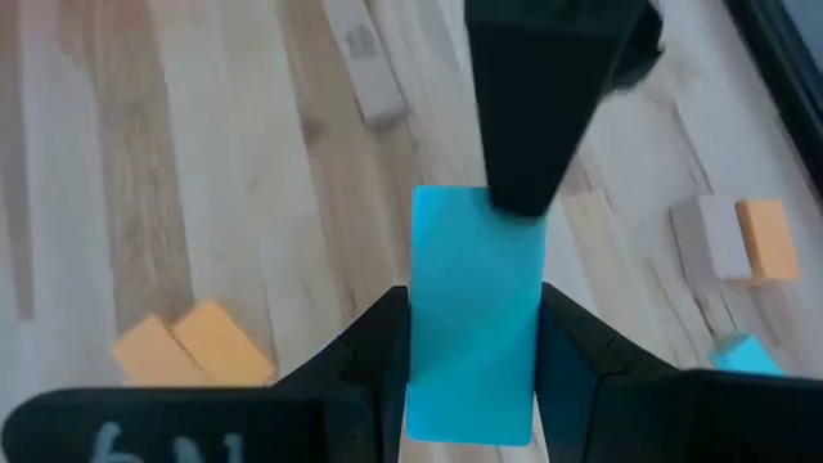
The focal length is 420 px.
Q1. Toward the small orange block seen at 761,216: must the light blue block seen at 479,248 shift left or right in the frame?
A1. Right.

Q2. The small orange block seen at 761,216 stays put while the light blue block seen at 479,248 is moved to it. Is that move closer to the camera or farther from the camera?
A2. Farther.

